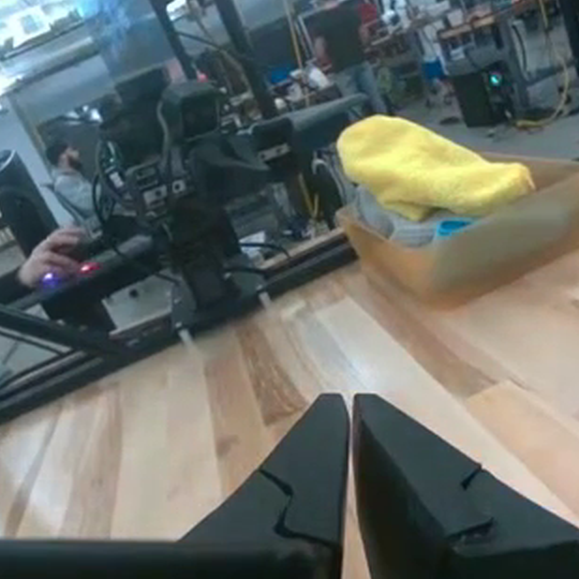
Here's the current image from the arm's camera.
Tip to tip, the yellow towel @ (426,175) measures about 0.17 m.
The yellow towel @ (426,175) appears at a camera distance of 0.57 m.
